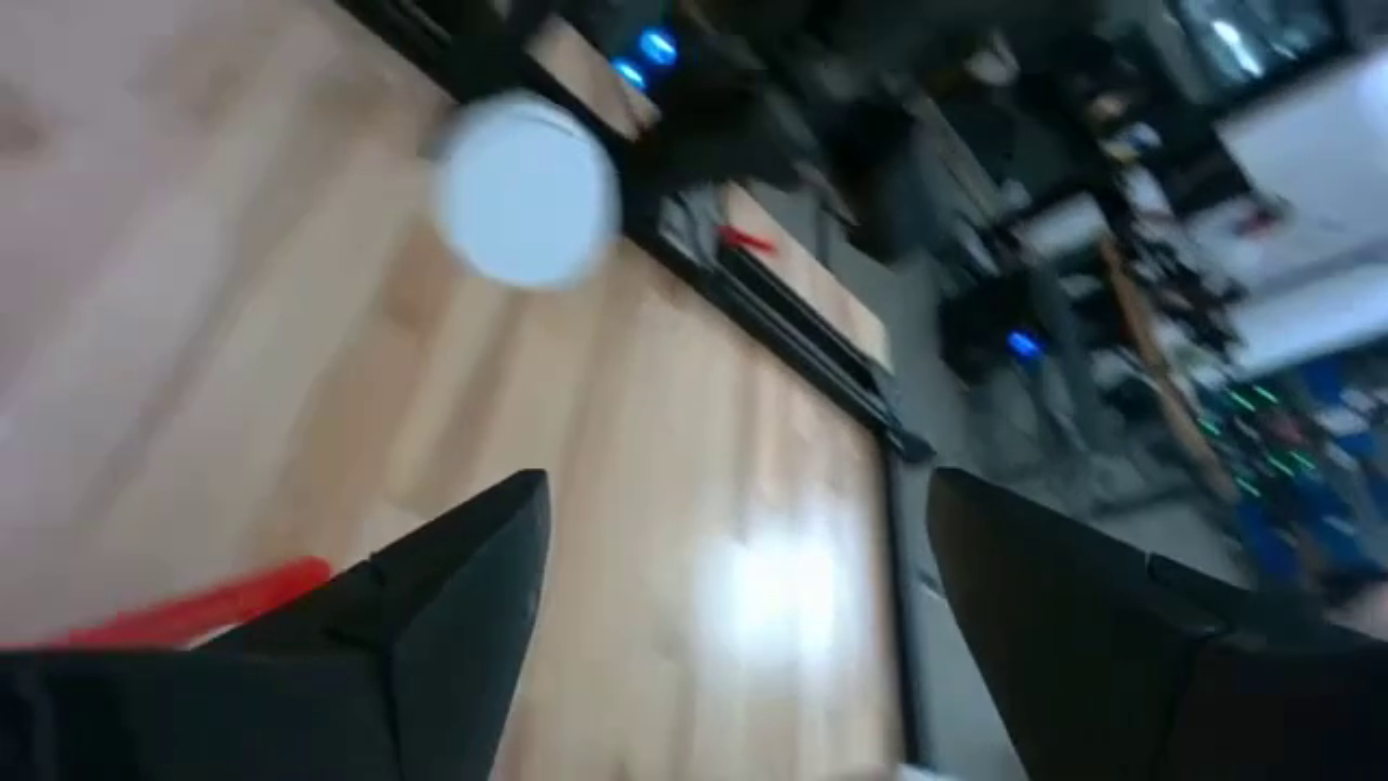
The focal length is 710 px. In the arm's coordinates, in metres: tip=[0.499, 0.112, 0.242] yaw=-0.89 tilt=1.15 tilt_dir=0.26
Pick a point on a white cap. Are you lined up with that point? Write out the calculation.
White cap: pixel (525, 194)
Spot straight below the gripper: (267, 731)
Error right in the picture ≈ -0.035 m (measured parallel to the ground, though from here the point appears right of the landing spot)
Error up in the picture ≈ 0.072 m
Picture right, in the arm's axes = (cos(yaw), sin(yaw)) = (cos(-0.89), sin(-0.89)) = (0.629, -0.777)
Picture up, in the arm's axes = (-sin(yaw), cos(yaw)) = (0.777, 0.629)
Move = error right · picture right + error up · picture up = -0.035 · (0.629, -0.777) + 0.072 · (0.777, 0.629) = (0.034, 0.072) m
Target = tip + move = (0.499, 0.112) + (0.034, 0.072) = (0.533, 0.184) m
Length of the move = √(0.034² + 0.072²) = 0.080 m
Lined up (within 0.02 m)? 0.080 ≥ 0.02, so no
